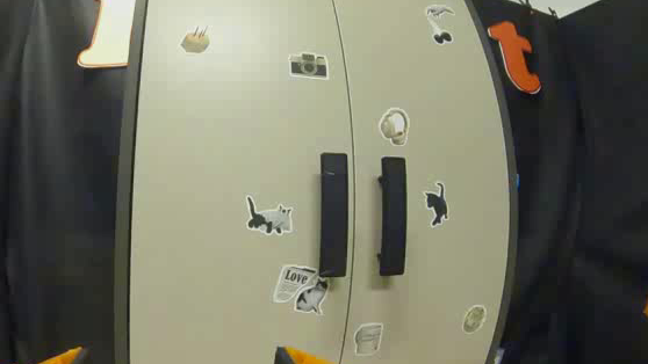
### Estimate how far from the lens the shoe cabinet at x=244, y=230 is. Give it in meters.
0.384

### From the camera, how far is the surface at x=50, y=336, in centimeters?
64.0

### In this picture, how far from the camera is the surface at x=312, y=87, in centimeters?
43.0

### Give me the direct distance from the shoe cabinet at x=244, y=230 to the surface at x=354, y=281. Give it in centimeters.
14.4

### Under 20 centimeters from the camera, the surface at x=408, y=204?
No.

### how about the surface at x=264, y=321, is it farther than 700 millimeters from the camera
No.

